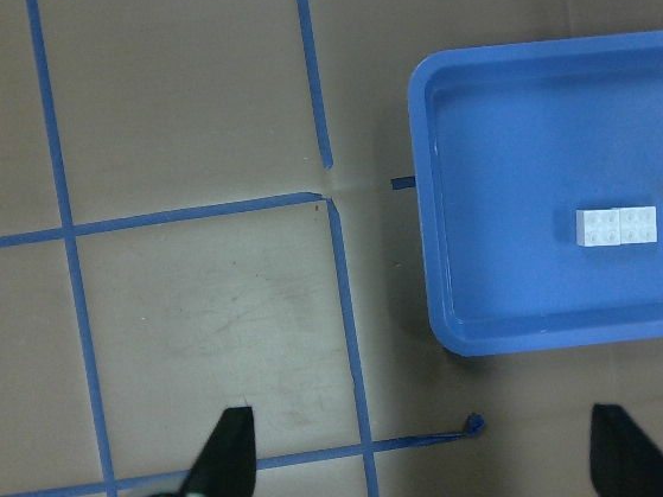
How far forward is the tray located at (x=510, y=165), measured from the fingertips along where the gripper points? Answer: 353mm.
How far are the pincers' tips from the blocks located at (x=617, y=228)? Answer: 385mm.
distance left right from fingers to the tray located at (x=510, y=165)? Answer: Right by 105mm.
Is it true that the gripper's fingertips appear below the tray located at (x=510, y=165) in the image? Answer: Yes.
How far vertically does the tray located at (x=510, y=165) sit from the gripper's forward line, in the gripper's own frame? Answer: Up by 66mm.
